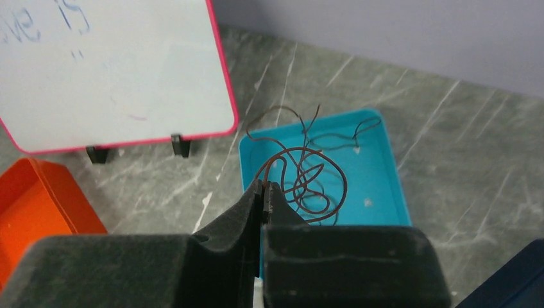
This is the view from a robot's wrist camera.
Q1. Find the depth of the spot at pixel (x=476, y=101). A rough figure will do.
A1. 37 cm

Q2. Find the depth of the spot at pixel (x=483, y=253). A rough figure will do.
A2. 33 cm

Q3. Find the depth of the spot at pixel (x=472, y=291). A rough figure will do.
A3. 32 cm

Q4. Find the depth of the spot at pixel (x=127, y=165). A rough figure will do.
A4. 45 cm

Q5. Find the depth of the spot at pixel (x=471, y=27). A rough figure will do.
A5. 31 cm

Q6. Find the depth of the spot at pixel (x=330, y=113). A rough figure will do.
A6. 41 cm

